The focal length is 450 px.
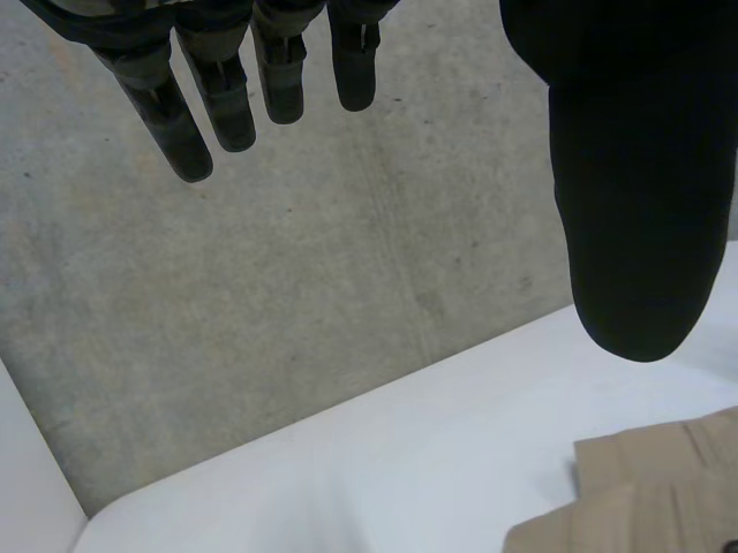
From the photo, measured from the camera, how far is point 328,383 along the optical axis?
0.725m

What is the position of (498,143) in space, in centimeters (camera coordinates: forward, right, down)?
(74.5, 21.2, -22.6)

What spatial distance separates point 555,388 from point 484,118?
0.435 meters

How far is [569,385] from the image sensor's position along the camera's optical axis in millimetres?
573

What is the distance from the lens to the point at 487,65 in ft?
2.371

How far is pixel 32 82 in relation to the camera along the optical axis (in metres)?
0.569

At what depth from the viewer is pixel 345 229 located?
699 mm

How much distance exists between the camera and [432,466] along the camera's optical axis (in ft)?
1.657

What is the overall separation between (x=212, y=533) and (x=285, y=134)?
1.722 ft

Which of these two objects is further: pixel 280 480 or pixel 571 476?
pixel 280 480

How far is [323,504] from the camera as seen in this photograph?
49.8 centimetres

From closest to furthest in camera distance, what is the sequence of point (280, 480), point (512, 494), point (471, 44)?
point (512, 494), point (280, 480), point (471, 44)

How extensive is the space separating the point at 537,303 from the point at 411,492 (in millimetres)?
454

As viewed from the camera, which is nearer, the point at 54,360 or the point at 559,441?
the point at 559,441

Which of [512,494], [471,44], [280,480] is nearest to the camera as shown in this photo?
[512,494]

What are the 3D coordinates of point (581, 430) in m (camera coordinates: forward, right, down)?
(0.489, 0.230, 0.163)

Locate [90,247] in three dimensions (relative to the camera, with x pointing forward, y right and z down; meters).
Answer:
(0.611, -0.380, -0.045)

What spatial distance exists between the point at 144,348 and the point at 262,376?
0.566 feet

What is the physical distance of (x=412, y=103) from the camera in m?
0.699

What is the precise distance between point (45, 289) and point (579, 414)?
696 mm

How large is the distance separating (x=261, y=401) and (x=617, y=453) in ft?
1.613

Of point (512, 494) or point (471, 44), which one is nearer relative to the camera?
point (512, 494)

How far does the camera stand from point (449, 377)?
2.293 feet
